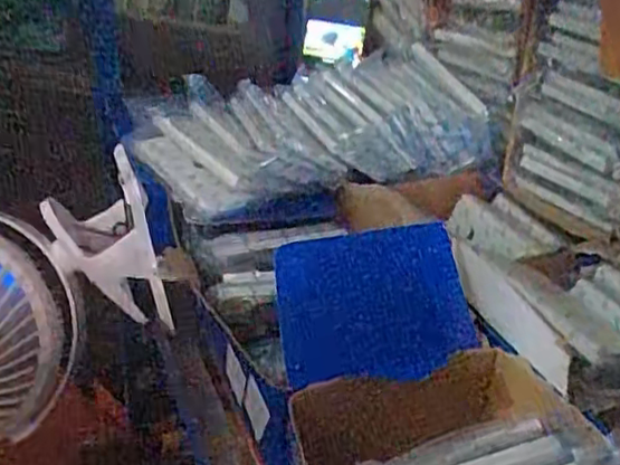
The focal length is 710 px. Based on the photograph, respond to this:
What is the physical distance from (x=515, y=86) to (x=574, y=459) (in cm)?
39.2

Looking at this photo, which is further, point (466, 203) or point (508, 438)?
point (466, 203)

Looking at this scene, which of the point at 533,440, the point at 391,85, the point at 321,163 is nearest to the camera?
the point at 533,440

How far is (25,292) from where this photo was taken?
52.4 centimetres

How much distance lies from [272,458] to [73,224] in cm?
25.9

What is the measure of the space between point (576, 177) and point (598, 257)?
0.08 m

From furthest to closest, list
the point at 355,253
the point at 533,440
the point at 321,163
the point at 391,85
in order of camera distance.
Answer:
the point at 391,85 → the point at 321,163 → the point at 355,253 → the point at 533,440

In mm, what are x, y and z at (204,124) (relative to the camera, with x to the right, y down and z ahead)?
(-92, -95, 623)

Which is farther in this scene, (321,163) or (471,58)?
(471,58)

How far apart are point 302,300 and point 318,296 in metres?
0.01

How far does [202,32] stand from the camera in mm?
1041

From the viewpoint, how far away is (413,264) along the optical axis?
45.6cm

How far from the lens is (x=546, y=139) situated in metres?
0.62

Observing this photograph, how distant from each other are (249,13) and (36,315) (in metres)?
0.66

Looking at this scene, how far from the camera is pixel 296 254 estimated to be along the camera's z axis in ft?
1.41

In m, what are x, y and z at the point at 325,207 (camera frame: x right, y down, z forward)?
(0.013, -0.022, 0.605)

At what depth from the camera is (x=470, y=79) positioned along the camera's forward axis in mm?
705

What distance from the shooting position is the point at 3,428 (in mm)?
532

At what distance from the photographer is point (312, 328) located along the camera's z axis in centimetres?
47.4

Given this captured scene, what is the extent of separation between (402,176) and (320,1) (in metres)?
0.36

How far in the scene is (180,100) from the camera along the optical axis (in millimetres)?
654

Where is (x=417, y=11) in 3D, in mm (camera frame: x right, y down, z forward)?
(124, -255, 818)

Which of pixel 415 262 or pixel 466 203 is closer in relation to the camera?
pixel 415 262
